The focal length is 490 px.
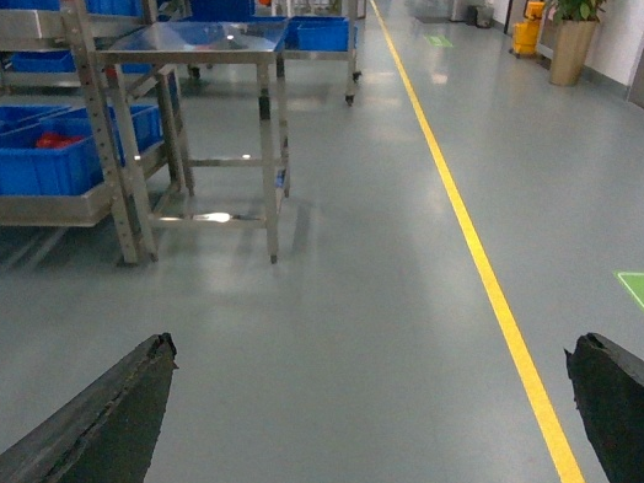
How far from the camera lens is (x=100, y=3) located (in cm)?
173.2

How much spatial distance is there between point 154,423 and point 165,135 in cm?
230.8

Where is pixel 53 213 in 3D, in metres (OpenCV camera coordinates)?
(-0.862, -0.091, 1.583)

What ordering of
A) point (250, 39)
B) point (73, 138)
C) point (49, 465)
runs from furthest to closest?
point (73, 138) > point (250, 39) > point (49, 465)

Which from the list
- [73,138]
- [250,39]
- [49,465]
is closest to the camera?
[49,465]

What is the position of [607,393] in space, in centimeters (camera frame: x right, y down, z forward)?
(5.1, 2.7, 8.8)

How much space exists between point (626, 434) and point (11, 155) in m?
1.766

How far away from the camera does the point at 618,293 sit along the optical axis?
1732 millimetres

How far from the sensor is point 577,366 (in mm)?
99

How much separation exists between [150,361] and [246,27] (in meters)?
1.997

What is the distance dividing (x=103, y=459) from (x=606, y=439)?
8.6cm

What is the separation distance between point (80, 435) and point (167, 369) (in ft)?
0.095

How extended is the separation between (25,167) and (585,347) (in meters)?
1.750

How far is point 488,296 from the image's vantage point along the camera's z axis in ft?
5.587

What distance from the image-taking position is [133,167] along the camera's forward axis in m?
1.687

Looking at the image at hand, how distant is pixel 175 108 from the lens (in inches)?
85.21

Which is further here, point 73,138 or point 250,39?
point 73,138

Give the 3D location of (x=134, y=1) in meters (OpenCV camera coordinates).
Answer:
(-0.754, -0.966, 1.969)

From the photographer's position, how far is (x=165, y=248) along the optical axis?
1.974 meters

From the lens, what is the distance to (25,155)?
1.504 m

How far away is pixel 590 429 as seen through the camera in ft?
0.308

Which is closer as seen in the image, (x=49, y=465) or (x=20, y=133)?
(x=49, y=465)
